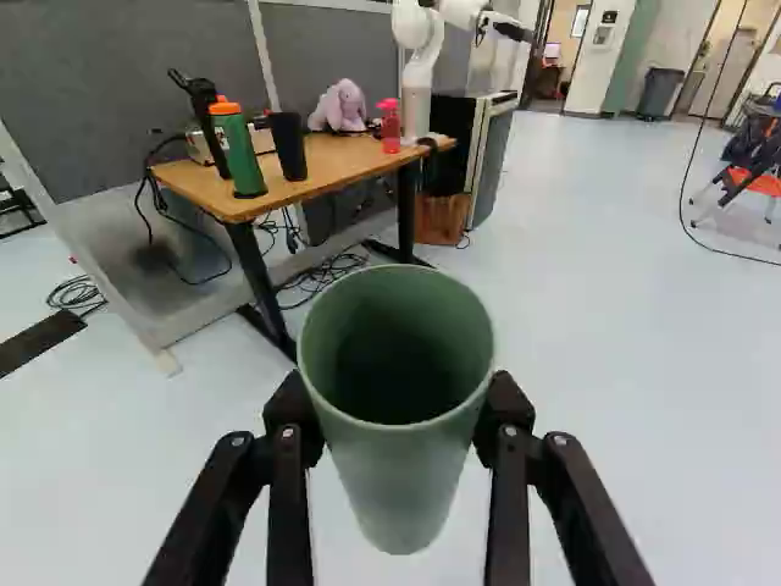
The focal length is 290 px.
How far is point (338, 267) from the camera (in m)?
1.681
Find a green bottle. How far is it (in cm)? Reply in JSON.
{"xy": [237, 153], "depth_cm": 71.0}
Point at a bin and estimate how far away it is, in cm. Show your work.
Location: (659, 92)
Opposite edges: (643, 89), (678, 99)
Size in pixels = sqrt((678 - 643)^2 + (99 - 89)^2) = 36 px
Real size ≈ 72.9 cm
Distance from the camera = focal length * real size / size in pixels = 290 * 72.9 / 36 = 587.2 cm
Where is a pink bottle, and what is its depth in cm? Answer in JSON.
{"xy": [389, 128], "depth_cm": 106.1}
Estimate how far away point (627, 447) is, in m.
0.940
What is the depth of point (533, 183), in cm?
287.4
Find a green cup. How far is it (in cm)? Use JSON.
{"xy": [397, 495], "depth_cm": 12.1}
